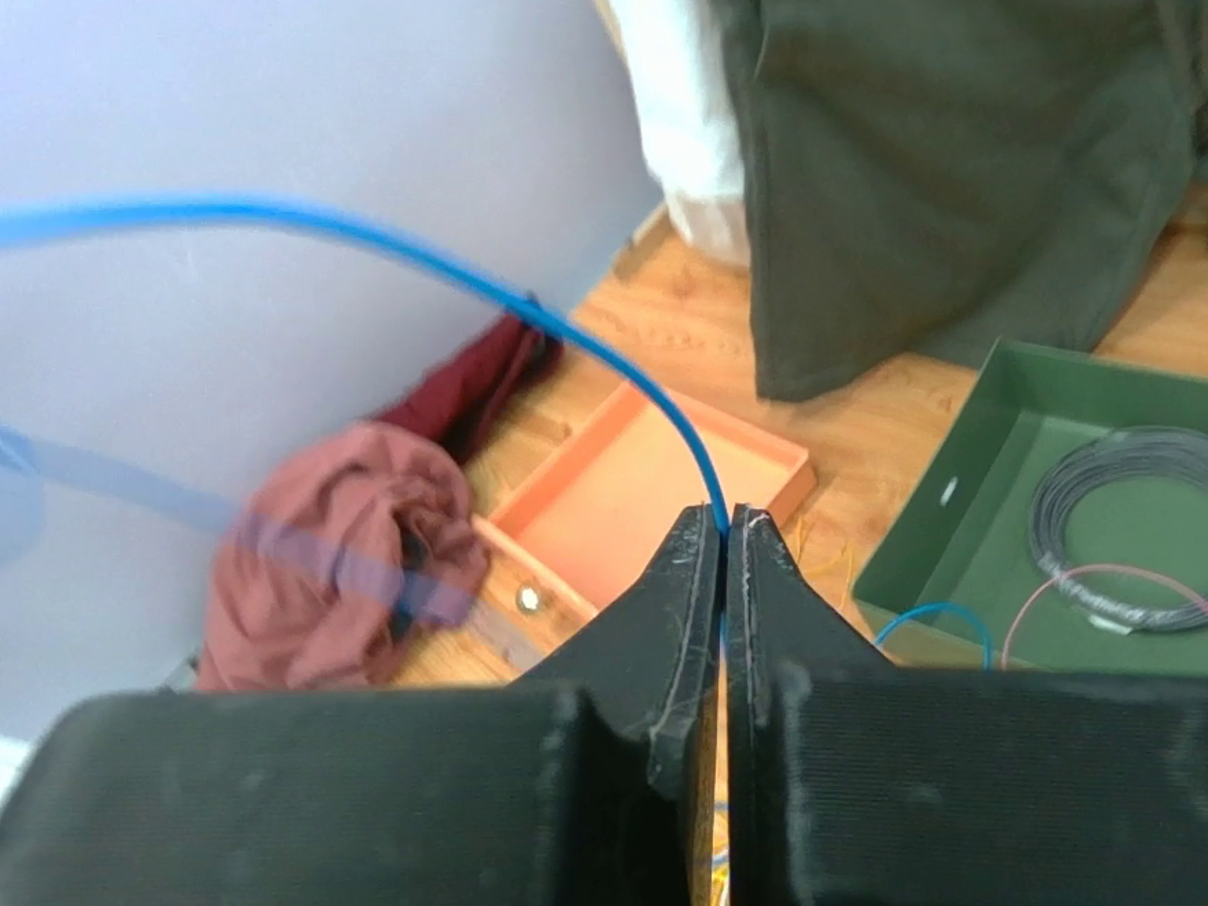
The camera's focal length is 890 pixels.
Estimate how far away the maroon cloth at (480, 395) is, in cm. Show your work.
Real size ~ 6.1 cm
Edges: (450, 359), (497, 416)
Apparent size = sqrt((497 - 450)**2 + (416 - 359)**2) = 74 px
Depth = focal length * real size / apparent size = 890 * 6.1 / 74 = 73.4 cm
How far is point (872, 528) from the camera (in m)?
0.543
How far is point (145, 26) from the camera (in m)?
0.598
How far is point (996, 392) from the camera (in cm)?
51.7
